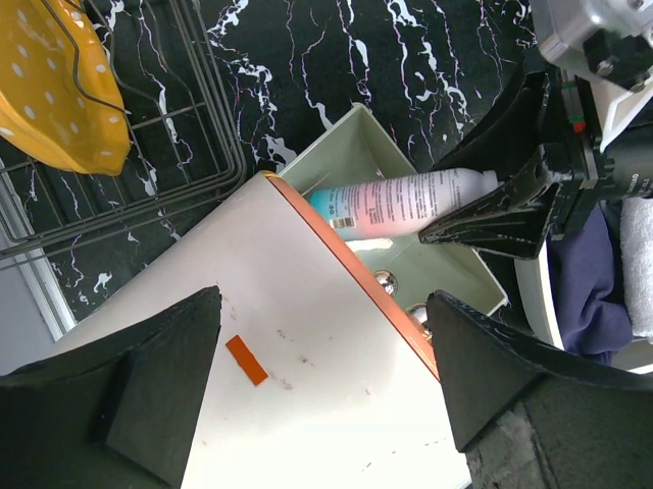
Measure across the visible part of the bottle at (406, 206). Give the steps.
Real size ≈ 4.1 cm
Edge pixels: (402, 177), (410, 233)
Apparent size = √((410 - 402)² + (233 - 177)²) = 57 px
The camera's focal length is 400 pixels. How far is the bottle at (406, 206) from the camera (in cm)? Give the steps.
Distance = focal length × real size / apparent size = 400 × 4.1 / 57 = 28.8 cm
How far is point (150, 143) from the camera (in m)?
0.37
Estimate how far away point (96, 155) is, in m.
0.29
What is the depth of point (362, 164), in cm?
37.6
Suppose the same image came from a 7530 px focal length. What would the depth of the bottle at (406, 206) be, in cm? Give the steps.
Distance = focal length × real size / apparent size = 7530 × 4.1 / 57 = 541.6 cm
